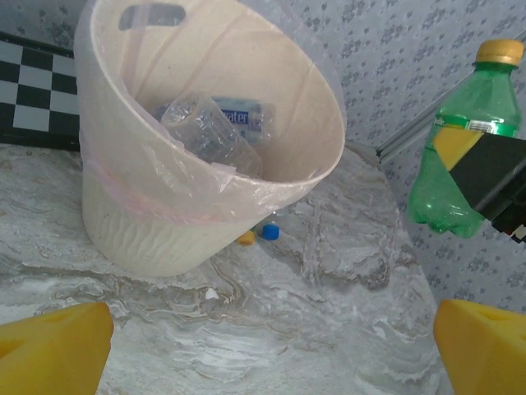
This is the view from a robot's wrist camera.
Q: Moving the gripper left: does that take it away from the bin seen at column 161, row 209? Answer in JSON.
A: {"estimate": false}
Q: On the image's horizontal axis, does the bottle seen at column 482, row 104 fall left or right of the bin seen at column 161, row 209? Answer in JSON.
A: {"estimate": "right"}
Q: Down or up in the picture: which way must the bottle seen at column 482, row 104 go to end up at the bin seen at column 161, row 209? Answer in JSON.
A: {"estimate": "down"}
